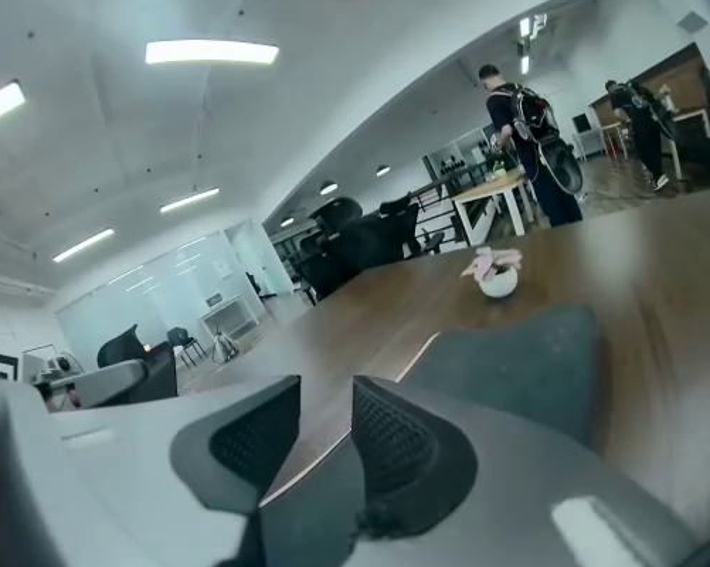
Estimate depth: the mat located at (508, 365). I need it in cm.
Approximately 21.2 centimetres.
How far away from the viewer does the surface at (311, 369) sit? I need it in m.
Approximately 0.402 metres.
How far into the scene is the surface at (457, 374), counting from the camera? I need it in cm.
Approximately 23.8 centimetres.
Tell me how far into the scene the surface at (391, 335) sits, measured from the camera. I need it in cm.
Approximately 39.3 centimetres.
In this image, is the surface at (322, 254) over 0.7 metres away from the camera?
Yep.
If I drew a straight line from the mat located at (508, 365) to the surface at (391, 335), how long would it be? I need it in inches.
Approximately 8.2 inches.
